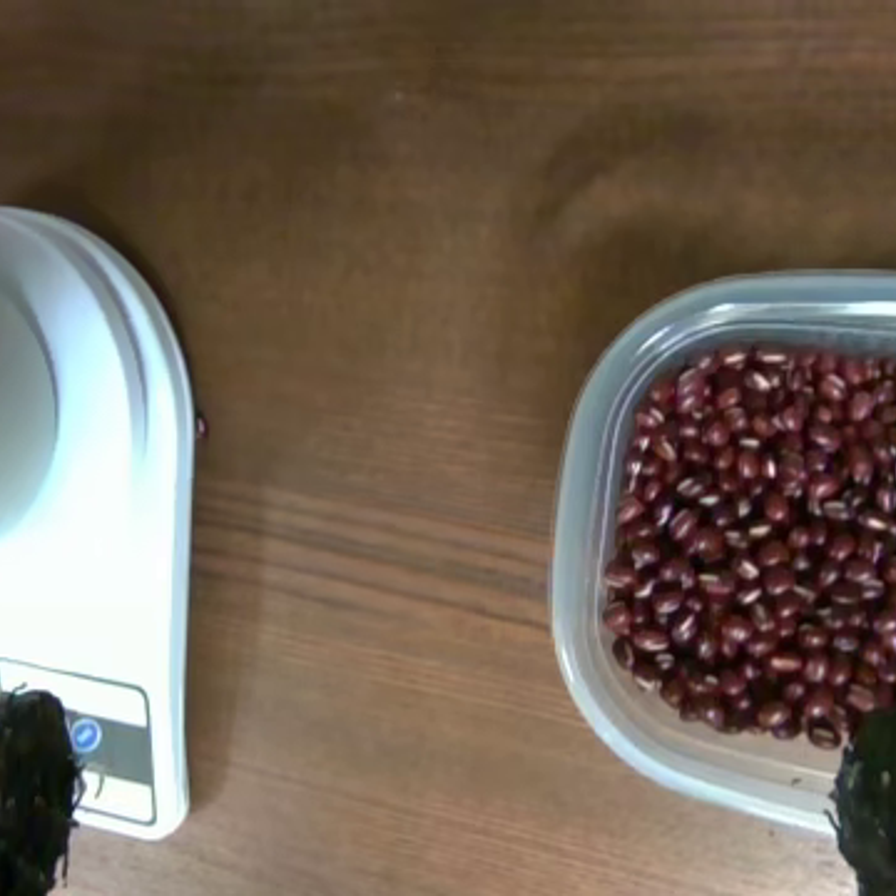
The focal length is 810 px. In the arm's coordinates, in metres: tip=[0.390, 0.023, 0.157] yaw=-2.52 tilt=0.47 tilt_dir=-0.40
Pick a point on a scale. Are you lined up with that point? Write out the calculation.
Scale: pixel (58, 608)
Where the gripper would land: (575, 587)
Offset right in the picture ≈ -0.190 m
Offset up in the picture ≈ -0.029 m
Picture right, in the arm's axes = (cos(yaw), sin(yaw)) = (cos(-2.52), sin(-2.52)) = (-0.813, -0.582)
Picture up, in the arm's axes = (-sin(yaw), cos(yaw)) = (0.582, -0.813)
Move = offset right × picture right + offset up × picture up = -0.190 × (-0.813, -0.582) + (-0.029) × (0.582, -0.813) = (0.138, 0.134) m
Goal = tip + move = (0.390, 0.023) + (0.138, 0.134) = (0.528, 0.157) m
Length of the move = √(0.138² + 0.134²) = 0.192 m
Lined up (within 0.02 m)? 0.192 ≥ 0.02, so no
